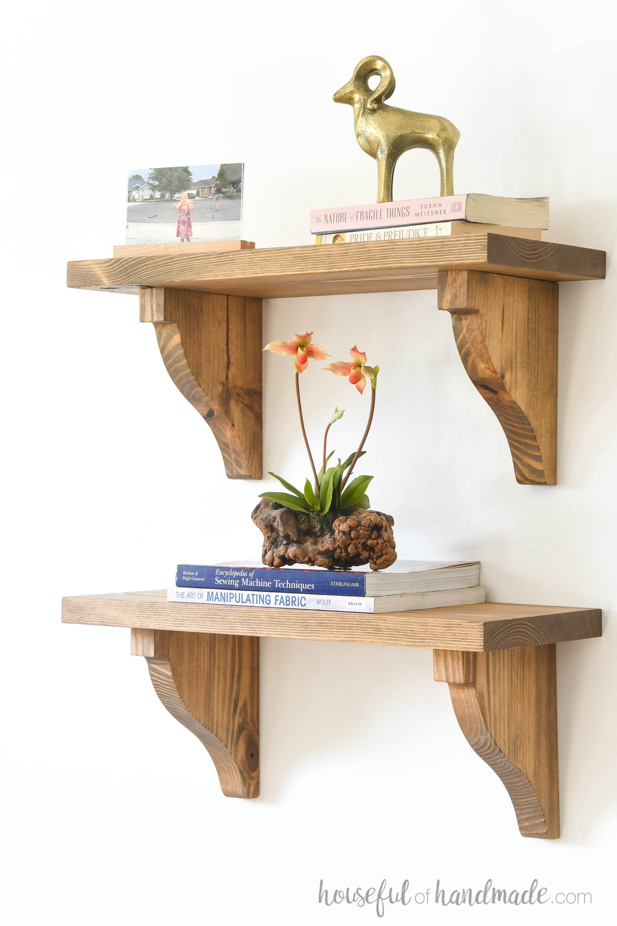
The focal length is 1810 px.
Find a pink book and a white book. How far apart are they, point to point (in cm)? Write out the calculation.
Pink book: at (433, 213), depth ≈ 188.7 cm
White book: at (326, 599), depth ≈ 191.6 cm
Offset in the image plane ≈ 41.9 cm
Depth offset = 191.6 - 188.7 = 2.9 cm
Distance = sqrt(offset in the image plane^2 + depth offset^2) = sqrt(41.9^2 + 2.9^2) = 42.0 cm
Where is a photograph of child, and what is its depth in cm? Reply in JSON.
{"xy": [184, 203], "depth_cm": 206.4}
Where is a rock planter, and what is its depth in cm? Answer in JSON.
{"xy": [325, 537], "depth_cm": 196.0}
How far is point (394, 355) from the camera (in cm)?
214.8
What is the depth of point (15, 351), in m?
2.448
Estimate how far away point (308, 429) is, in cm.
221.5
